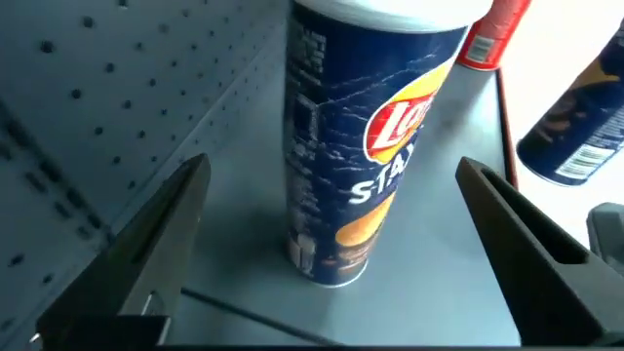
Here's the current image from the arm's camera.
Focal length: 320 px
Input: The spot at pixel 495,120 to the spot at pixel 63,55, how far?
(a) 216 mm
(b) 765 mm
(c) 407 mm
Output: c
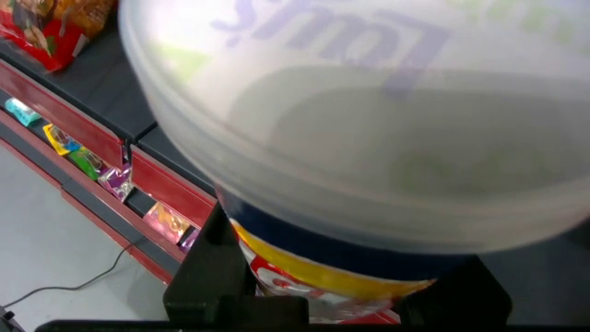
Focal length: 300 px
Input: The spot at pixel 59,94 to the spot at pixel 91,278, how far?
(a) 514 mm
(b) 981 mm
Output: b
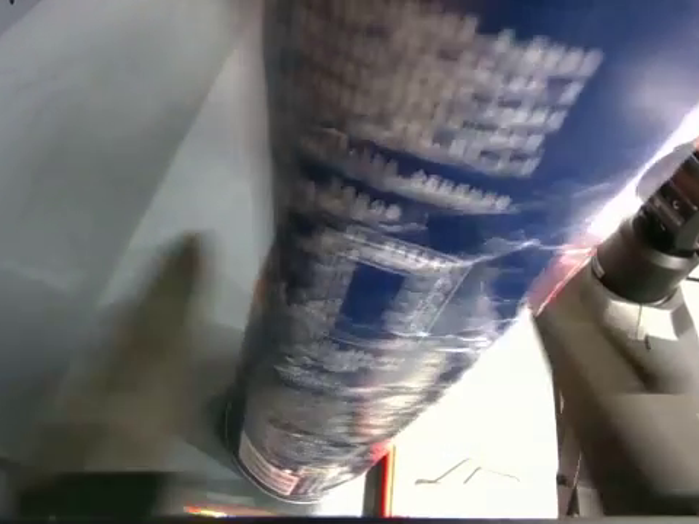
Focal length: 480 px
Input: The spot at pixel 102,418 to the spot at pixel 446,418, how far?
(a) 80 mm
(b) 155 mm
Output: b
